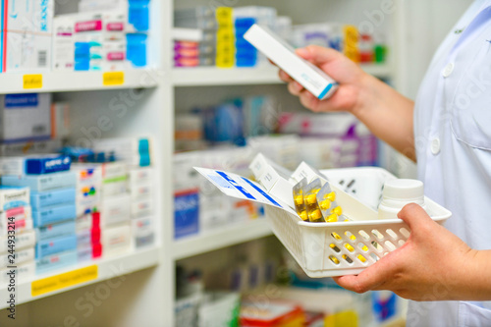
Q1. Guess how far the blue and white package at (186, 213) is from the lens. In feet, please.
A1. 5.7

Q2. What's the spatial distance between the blue and white package at (186, 213) and the white bottle at (400, 196), in feet?
A2. 2.0

Q3. Distance, the spot at pixel (360, 151) to the white plastic basket at (346, 236), in feet?
A3. 3.2

Q4. Given the spot at pixel (431, 6) and the white plastic basket at (346, 236), return the one farther from the camera.
A4. spot at pixel (431, 6)

Q5. depth check: the spot at pixel (360, 151) beyond the white bottle at (400, 196)?
A5. yep

